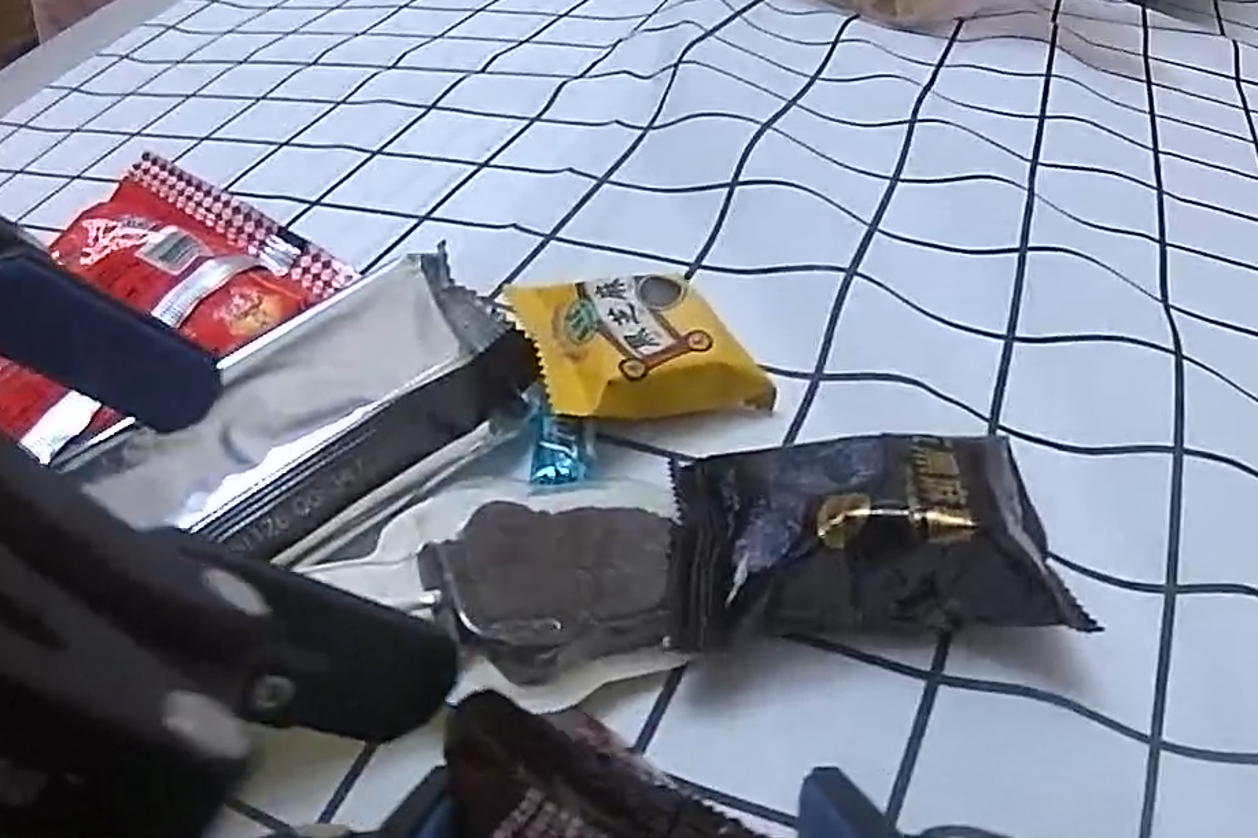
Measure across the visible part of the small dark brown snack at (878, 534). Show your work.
Physical size ≈ 3.7 cm
Endpoints: (873, 437), (883, 628)
Size in pixels = √((883 − 873)² + (628 − 437)²) = 191 px
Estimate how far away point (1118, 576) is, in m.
0.20
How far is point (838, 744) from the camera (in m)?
0.18
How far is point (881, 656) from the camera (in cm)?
19.4
